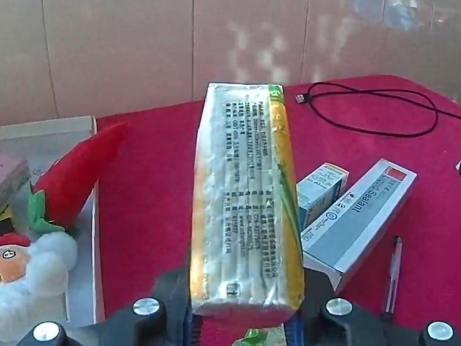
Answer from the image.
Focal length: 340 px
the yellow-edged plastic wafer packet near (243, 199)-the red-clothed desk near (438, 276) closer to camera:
the yellow-edged plastic wafer packet
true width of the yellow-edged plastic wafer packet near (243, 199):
29 mm
